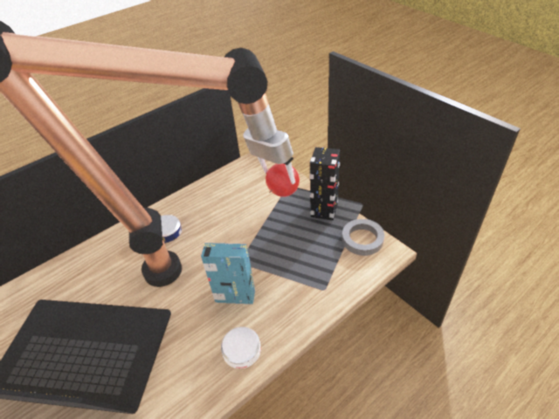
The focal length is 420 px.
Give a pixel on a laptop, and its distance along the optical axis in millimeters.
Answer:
[83, 355], 941 millimeters

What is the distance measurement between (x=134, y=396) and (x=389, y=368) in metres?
1.121

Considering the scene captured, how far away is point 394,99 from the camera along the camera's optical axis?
1.348 metres

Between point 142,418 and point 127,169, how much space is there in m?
0.804

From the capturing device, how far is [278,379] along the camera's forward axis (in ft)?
5.484

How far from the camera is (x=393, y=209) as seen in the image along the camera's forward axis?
5.326 feet

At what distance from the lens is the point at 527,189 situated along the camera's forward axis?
233.5 cm

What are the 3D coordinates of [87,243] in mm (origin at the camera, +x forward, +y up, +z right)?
(1201, -99, -549)

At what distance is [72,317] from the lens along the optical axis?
101.5 cm

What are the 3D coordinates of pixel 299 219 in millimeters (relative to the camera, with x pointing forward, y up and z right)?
(1214, -29, 57)

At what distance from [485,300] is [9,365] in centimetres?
177.7

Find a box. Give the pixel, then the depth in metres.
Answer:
(229, 272), 0.937 metres

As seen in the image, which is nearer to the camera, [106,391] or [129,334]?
[106,391]

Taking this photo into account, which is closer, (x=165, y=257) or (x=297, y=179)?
(x=297, y=179)

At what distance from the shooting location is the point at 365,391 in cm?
161.5

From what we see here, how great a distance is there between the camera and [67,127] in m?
0.760

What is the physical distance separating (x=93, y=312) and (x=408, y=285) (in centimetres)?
127.6

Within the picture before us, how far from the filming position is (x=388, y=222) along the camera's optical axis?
169.0 centimetres

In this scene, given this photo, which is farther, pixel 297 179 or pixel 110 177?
pixel 297 179
